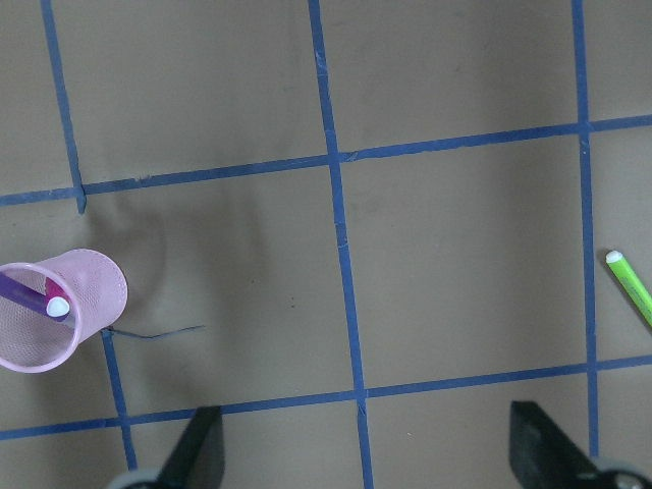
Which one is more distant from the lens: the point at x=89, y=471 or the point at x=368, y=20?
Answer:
The point at x=89, y=471.
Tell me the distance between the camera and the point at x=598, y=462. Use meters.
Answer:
0.499 m.
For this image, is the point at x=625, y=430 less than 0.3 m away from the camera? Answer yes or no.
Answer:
No.
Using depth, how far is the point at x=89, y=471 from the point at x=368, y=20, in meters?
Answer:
0.536 m.
